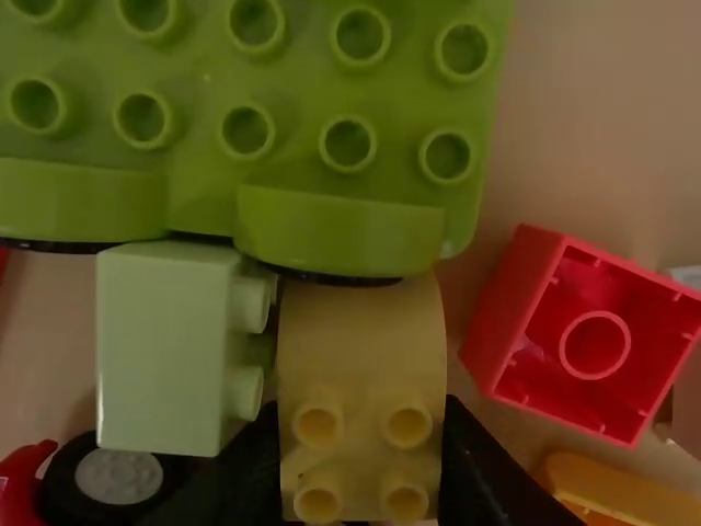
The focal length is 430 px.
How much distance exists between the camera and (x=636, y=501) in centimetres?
9.1

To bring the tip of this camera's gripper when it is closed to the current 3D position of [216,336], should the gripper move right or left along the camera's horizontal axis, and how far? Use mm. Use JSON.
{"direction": "left", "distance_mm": 24}

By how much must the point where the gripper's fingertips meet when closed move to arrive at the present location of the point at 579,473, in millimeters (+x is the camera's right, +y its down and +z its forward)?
(50, 13, 2)

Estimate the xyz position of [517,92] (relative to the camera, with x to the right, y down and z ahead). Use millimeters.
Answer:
(34, -38, 91)

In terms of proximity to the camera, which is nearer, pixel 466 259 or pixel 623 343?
pixel 623 343

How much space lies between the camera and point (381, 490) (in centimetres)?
8.1

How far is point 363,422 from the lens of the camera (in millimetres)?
80

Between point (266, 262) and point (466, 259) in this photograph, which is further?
point (466, 259)

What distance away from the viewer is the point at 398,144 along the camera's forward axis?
7.3cm

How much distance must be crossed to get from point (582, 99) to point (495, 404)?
0.07 meters

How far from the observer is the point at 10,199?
0.06m

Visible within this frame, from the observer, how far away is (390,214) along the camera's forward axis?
0.225ft

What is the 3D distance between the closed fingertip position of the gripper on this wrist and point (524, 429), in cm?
4.2

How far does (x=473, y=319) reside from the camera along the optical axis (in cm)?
9.9

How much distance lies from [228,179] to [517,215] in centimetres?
6.2

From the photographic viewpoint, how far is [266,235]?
0.07 metres

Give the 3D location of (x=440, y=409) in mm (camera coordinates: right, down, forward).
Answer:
(15, 27, 80)

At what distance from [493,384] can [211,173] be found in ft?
0.21

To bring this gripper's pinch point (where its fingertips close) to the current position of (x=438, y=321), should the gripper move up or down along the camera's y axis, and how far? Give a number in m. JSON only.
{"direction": "up", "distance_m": 0.024}

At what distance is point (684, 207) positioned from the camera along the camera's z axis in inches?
3.79

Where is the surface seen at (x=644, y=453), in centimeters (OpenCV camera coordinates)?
(7.2, 4.7, 10.7)

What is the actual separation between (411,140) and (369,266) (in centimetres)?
2.3

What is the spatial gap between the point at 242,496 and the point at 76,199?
0.05m
